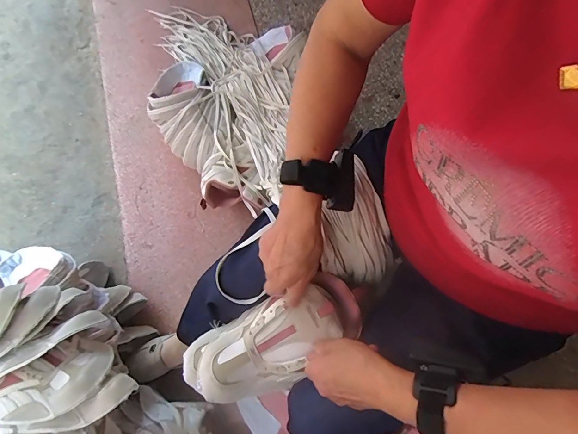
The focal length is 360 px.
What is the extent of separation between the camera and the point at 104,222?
1.03 meters

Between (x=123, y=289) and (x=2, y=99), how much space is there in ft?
3.17

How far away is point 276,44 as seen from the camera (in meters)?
1.09

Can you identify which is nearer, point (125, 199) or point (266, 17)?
point (125, 199)

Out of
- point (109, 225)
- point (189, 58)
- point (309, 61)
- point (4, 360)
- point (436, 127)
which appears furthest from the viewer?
point (189, 58)

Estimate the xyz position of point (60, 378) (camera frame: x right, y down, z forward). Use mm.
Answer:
(-335, 238, 527)

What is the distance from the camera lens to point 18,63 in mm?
1365

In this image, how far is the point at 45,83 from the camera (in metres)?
1.23

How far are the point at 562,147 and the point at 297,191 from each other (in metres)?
0.24

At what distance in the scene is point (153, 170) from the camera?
3.420 feet

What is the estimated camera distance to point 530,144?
0.654 ft

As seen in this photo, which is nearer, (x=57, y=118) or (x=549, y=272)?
(x=549, y=272)

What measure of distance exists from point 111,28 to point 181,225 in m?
0.80

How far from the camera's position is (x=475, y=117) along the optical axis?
21.6 cm

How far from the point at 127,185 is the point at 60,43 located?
0.70m

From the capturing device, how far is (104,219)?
1036 mm

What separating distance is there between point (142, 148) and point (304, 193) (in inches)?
33.17

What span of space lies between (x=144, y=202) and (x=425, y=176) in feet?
2.92

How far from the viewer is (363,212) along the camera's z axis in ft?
1.55

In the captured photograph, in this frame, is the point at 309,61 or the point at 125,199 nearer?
the point at 309,61

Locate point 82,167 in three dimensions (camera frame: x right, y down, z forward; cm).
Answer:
(-63.2, -15.1, 109.7)

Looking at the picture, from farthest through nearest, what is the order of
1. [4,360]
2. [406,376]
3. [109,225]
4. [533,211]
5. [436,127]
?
1. [109,225]
2. [4,360]
3. [406,376]
4. [436,127]
5. [533,211]

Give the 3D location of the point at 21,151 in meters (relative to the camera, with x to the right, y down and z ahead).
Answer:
(-0.882, -0.215, 1.184)
